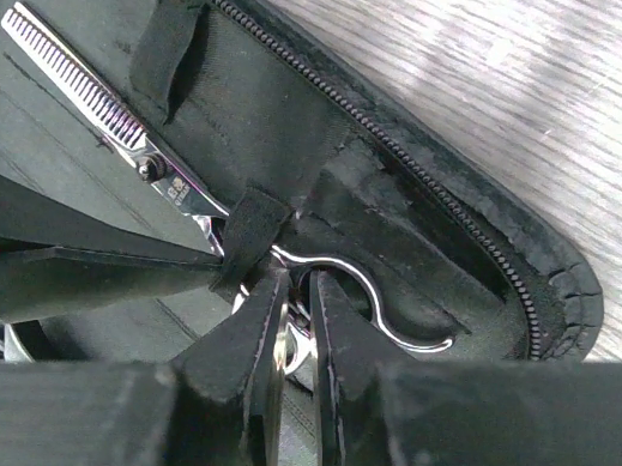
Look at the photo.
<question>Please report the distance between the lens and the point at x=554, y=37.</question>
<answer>10.8 centimeters.</answer>
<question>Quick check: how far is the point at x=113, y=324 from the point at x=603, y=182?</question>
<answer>17.7 centimeters.</answer>
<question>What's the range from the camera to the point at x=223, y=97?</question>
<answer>14.5 centimeters.</answer>
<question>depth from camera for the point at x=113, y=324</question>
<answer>20.7 centimeters.</answer>
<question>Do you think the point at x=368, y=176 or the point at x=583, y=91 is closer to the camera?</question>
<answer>The point at x=583, y=91.</answer>
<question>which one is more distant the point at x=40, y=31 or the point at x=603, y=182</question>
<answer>The point at x=40, y=31.</answer>
